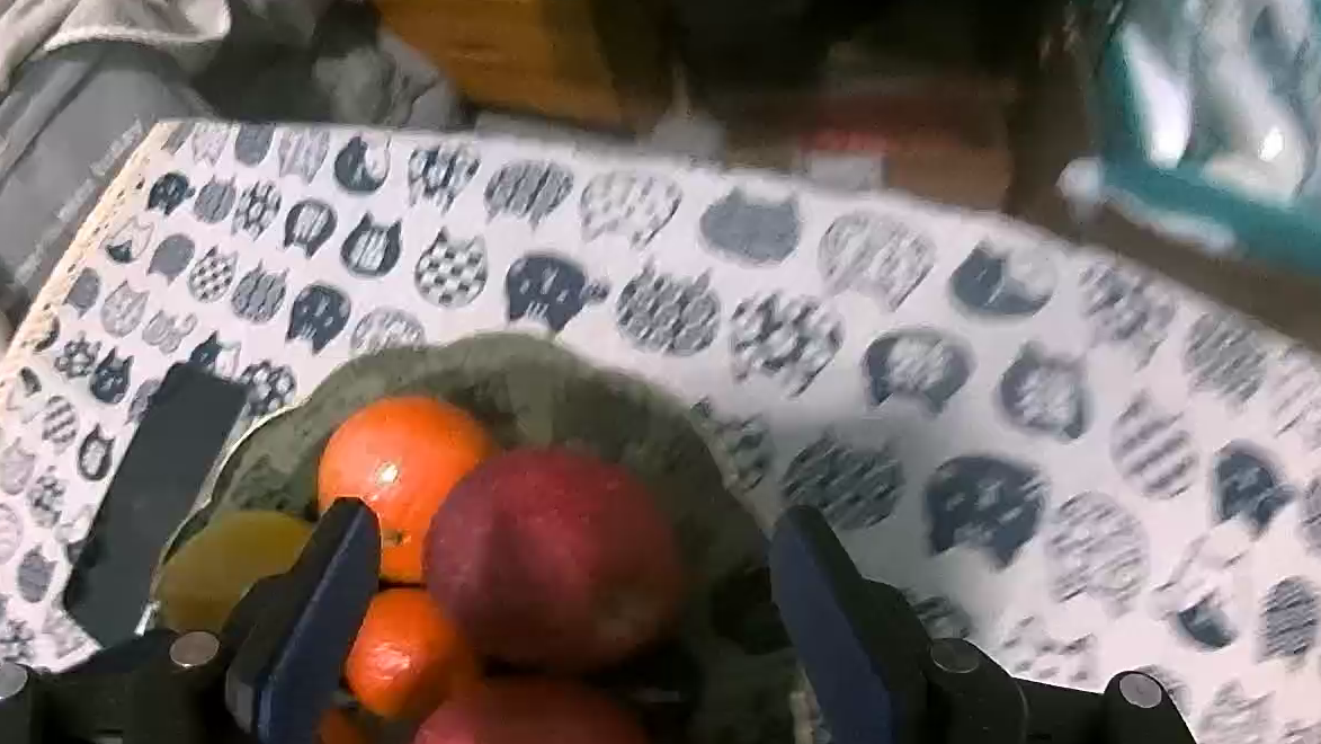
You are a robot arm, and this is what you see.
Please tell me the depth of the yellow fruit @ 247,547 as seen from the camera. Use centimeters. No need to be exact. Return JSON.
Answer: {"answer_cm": 21}
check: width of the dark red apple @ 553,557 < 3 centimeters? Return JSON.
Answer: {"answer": false}
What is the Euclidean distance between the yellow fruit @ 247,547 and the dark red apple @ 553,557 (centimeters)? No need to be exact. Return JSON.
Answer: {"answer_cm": 11}
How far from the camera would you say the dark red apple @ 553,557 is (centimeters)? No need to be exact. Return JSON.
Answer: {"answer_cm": 18}
